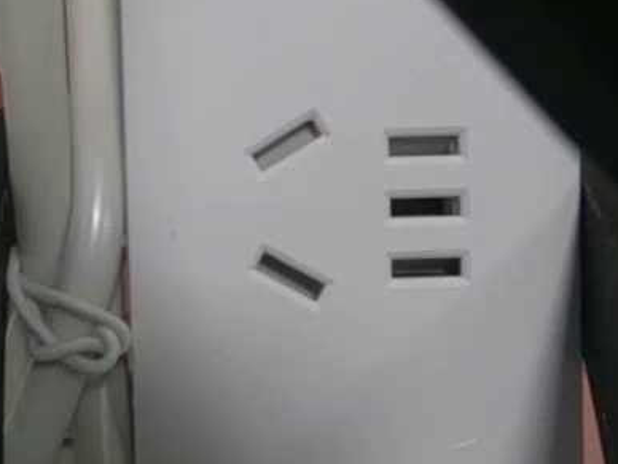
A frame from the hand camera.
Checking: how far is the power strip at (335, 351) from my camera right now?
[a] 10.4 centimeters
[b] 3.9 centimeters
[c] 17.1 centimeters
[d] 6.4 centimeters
a
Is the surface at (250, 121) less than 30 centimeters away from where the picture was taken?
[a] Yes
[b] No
a
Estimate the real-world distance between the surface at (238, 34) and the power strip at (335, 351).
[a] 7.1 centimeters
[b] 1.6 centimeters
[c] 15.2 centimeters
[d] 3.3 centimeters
d
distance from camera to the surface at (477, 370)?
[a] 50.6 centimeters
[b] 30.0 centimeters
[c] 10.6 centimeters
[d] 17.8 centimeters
c
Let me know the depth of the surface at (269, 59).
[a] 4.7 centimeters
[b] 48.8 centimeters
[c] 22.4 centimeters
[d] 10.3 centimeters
d
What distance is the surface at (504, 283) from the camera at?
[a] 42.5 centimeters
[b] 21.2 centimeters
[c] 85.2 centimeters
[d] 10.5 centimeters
d
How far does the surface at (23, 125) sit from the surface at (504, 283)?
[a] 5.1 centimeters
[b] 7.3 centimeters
a
